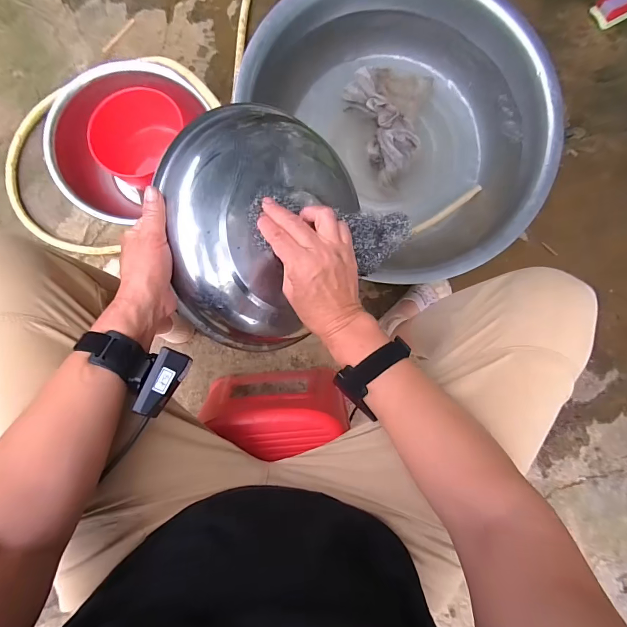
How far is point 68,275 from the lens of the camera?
1.331 feet

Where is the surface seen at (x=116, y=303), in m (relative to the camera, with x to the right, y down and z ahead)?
(-0.198, -0.010, 0.367)

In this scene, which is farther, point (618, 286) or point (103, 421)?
point (618, 286)

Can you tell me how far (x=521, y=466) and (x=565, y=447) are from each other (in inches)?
27.06

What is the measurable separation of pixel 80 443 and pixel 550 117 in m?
0.96

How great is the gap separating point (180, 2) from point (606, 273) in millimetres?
1272

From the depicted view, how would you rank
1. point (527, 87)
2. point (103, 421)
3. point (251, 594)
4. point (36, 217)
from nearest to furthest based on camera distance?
1. point (251, 594)
2. point (103, 421)
3. point (527, 87)
4. point (36, 217)

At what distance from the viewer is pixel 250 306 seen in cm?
44.3

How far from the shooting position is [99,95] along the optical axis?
753 mm

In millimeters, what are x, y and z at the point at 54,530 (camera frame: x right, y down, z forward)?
(-202, 170, 285)

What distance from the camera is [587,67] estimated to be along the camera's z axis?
3.042 feet

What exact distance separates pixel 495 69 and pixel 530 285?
0.65 m

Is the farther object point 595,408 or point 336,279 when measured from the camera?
point 595,408

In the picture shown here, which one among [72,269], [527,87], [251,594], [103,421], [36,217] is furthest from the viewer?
[36,217]

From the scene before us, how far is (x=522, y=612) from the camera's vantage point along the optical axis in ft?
0.76

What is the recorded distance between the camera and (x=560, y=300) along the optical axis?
15.31 inches

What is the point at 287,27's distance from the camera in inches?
29.06

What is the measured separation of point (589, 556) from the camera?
893 mm

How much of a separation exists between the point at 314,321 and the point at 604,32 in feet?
3.80

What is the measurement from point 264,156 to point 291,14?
0.51 metres

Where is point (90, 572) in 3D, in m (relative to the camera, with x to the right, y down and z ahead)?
(-0.213, 0.247, 0.349)

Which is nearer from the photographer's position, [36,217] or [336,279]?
[336,279]

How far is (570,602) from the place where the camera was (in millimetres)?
232
